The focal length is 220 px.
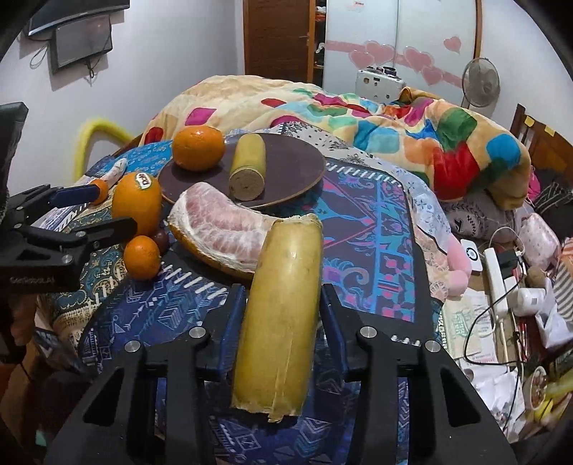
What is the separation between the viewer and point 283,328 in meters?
0.09

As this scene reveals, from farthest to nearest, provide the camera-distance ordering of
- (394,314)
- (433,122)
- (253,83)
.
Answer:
(253,83) → (433,122) → (394,314)

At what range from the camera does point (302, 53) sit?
72.59 inches

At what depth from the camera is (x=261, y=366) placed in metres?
0.08

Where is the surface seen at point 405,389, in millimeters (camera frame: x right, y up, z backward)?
(75, -91, -93)

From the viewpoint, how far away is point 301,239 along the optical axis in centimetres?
11.8

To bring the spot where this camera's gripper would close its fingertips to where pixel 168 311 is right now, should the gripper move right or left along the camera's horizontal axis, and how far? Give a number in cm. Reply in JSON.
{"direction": "left", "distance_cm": 7.7}

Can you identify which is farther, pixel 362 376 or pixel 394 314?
pixel 394 314

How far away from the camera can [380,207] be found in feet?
0.69

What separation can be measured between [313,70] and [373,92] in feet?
2.09

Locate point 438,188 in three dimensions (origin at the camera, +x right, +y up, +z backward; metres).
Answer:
(0.371, 0.115, -0.413)

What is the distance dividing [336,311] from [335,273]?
0.225 feet

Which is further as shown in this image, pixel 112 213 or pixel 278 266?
pixel 112 213

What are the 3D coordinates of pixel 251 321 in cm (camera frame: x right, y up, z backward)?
(-1.3, -3.7, -9.3)

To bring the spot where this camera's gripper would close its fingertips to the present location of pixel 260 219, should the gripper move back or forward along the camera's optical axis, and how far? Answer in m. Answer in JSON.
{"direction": "forward", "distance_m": 0.029}

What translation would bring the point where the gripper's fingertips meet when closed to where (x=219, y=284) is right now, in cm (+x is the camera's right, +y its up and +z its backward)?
(-4.3, 0.3, -2.0)

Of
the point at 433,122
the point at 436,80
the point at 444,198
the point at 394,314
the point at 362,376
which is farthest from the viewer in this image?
the point at 436,80

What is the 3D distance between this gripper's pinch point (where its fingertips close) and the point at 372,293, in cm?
6.6

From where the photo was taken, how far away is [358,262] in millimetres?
164

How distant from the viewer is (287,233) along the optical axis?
12.0cm

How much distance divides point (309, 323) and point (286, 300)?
0.049 ft

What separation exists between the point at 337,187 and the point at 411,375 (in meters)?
0.21

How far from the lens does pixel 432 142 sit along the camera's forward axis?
0.43 meters

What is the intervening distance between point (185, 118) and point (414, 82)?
188.7 cm

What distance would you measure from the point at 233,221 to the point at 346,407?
0.14m

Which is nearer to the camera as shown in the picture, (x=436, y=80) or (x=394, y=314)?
(x=394, y=314)

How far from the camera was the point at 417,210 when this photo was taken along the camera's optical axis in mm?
408
